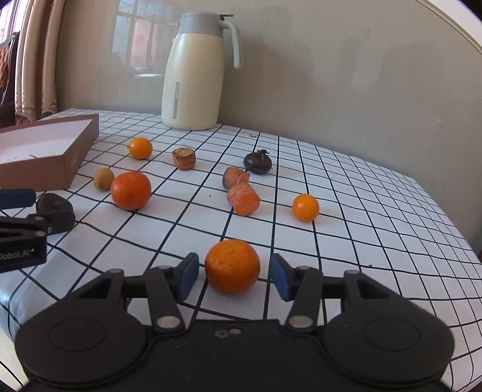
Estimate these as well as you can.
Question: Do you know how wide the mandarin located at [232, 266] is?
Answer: Something like 39 mm.

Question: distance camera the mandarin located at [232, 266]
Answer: The camera is 144 mm from the mandarin located at [232, 266].

